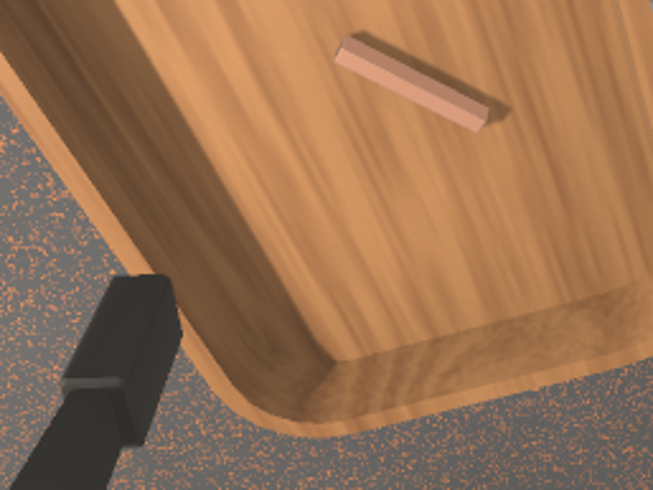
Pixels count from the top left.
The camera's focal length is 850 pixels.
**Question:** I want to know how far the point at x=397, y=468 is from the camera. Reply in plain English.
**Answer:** The point at x=397, y=468 sits about 13.4 inches away.

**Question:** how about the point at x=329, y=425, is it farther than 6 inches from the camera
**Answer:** yes

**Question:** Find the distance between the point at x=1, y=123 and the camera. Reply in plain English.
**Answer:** Approximately 10.1 inches.

